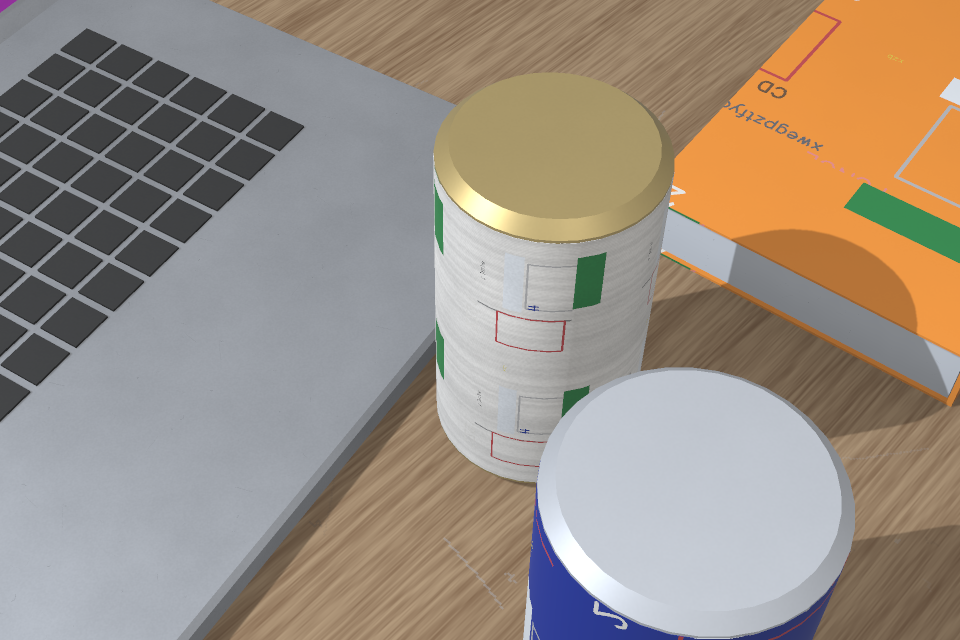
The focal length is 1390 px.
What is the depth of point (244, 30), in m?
0.577
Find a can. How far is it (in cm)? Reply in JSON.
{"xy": [541, 257], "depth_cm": 36.3}
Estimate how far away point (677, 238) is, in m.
0.508
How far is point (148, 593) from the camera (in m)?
0.409
